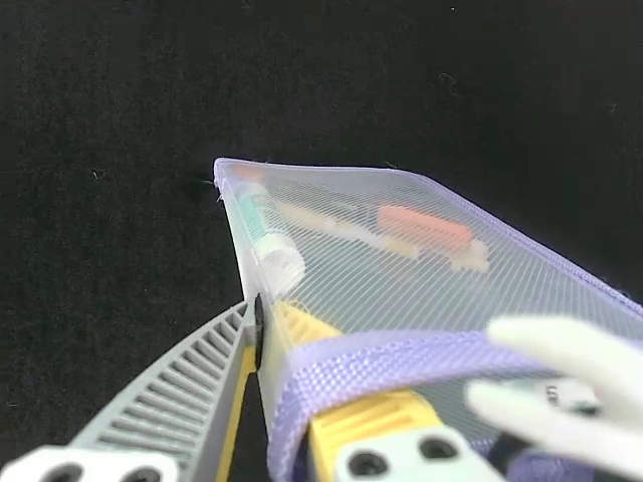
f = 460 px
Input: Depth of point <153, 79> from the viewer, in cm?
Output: around 24.9 centimeters
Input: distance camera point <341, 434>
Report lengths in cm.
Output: around 8.2 centimeters
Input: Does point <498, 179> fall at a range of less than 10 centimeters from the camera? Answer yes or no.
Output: no
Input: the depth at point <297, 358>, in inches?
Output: around 3.8 inches
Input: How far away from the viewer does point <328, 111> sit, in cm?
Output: around 26.5 centimeters
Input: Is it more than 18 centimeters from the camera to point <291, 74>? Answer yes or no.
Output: yes
